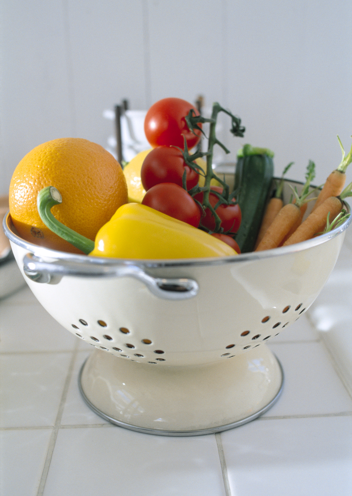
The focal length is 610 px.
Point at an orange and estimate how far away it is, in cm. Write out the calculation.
Position in the image: (75, 186)
Opposite edges: (11, 215), (119, 165)
Apparent size = sqrt((119 - 11)**2 + (215 - 165)**2) = 119 px
True size ~ 9.1 cm
Distance = focal length * true size / apparent size = 610 * 9.1 / 119 = 46.6 cm
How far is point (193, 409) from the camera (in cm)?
47.9
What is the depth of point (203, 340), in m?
0.417
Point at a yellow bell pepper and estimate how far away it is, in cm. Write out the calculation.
Position in the image: (135, 233)
Opposite edges: (40, 215), (235, 251)
Apparent size = sqrt((235 - 40)**2 + (251 - 215)**2) = 198 px
True size ~ 13.7 cm
Distance = focal length * true size / apparent size = 610 * 13.7 / 198 = 42.2 cm
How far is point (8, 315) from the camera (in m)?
0.673
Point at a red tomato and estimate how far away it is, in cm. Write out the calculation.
Position in the image: (173, 202)
Opposite edges: (148, 190), (200, 216)
Apparent size = sqrt((200 - 148)**2 + (216 - 190)**2) = 58 px
True size ~ 4.4 cm
Distance = focal length * true size / apparent size = 610 * 4.4 / 58 = 46.3 cm
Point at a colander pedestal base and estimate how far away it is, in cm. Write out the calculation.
Position in the image: (182, 393)
Opposite edges: (82, 394), (281, 388)
Apparent size = sqrt((281 - 82)**2 + (394 - 388)**2) = 199 px
True size ~ 16.0 cm
Distance = focal length * true size / apparent size = 610 * 16.0 / 199 = 49.0 cm
